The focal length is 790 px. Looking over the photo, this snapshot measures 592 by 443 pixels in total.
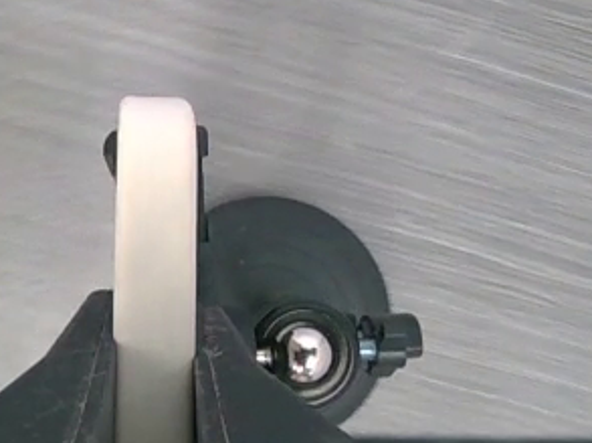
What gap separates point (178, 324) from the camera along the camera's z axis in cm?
11.5

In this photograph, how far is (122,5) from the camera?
366mm

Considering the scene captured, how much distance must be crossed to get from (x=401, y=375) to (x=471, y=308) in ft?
0.156

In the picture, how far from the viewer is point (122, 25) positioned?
1.200ft

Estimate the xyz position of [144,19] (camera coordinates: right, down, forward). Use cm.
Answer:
(-7.2, -9.6, 36.8)

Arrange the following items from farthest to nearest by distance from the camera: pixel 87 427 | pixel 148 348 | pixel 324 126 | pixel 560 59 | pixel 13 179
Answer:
pixel 560 59 → pixel 324 126 → pixel 13 179 → pixel 148 348 → pixel 87 427

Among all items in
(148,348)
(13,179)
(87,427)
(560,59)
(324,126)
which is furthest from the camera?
(560,59)

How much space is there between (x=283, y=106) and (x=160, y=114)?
0.266 metres

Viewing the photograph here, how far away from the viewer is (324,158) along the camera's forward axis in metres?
0.386

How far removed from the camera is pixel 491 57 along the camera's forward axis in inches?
15.99

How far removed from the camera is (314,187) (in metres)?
0.385

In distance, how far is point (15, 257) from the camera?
352 millimetres

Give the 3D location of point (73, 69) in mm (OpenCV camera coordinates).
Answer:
(-104, -71, 360)

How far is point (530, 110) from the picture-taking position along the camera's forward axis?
1.345ft

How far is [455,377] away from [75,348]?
0.316 m

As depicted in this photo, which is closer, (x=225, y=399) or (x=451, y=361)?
(x=225, y=399)

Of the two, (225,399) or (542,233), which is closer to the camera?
(225,399)

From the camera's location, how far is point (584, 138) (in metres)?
0.416

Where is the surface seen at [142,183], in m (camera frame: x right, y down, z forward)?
(-0.023, -0.006, 0.117)

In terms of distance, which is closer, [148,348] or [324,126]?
[148,348]

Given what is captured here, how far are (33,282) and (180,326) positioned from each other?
0.857ft

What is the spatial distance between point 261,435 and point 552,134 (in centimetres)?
36.1

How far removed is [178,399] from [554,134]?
338 millimetres
